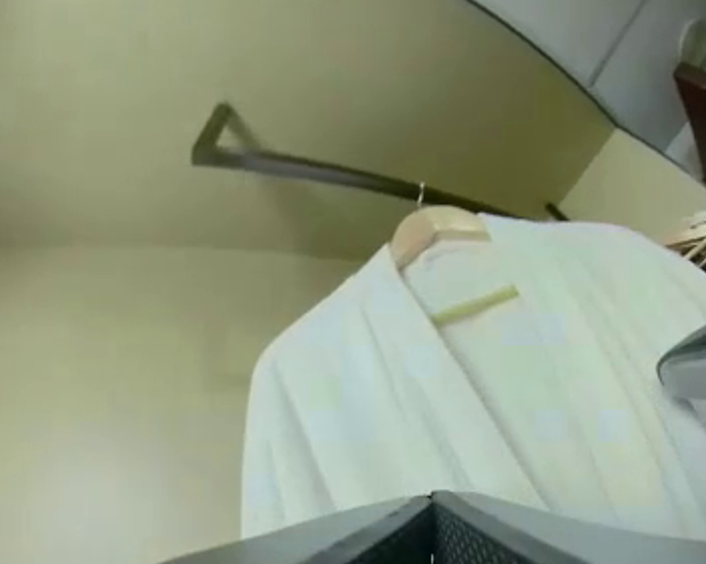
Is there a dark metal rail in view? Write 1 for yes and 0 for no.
1
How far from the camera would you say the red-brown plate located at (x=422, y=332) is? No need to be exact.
I don't see a red-brown plate.
